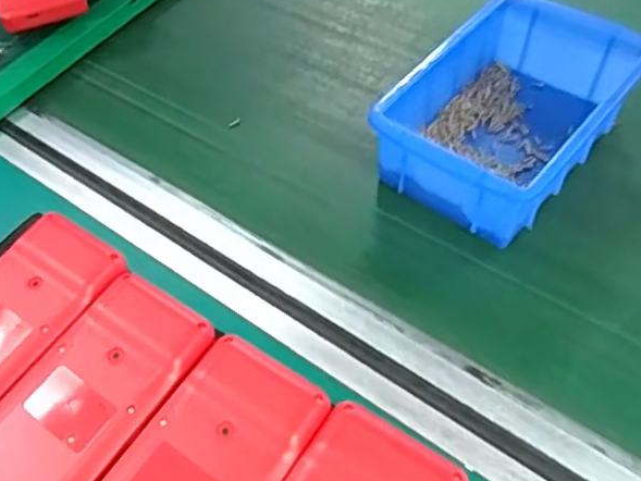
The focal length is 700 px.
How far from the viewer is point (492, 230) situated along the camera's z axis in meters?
0.39

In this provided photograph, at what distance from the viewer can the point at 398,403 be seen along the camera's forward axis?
341mm

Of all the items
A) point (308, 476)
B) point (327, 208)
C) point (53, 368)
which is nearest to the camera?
point (308, 476)

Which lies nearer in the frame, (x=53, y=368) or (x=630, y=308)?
(x=53, y=368)

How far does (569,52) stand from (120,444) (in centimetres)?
34.4

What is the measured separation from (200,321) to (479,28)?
9.78 inches

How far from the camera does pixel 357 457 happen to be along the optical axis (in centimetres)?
29.8

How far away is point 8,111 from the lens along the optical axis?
46.1 centimetres

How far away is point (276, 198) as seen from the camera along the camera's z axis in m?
0.43

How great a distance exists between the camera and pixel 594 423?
34.0 cm

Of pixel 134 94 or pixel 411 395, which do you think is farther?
pixel 134 94

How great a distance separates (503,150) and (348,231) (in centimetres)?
10.7

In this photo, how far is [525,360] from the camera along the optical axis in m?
0.36

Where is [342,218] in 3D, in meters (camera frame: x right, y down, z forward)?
(0.012, -0.013, 0.418)

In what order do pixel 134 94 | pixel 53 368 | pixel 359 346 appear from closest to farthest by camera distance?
pixel 53 368 < pixel 359 346 < pixel 134 94

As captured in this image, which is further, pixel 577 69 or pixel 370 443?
pixel 577 69

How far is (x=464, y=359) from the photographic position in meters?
0.36

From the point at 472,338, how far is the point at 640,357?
2.98 inches

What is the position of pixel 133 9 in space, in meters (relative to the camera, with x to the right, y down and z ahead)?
(-0.143, -0.178, 0.519)

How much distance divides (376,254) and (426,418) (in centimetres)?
10.1

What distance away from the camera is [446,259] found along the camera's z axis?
395 mm

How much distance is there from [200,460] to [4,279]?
14.6 centimetres

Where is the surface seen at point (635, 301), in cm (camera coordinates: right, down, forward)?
(15.6, 3.0, 37.7)
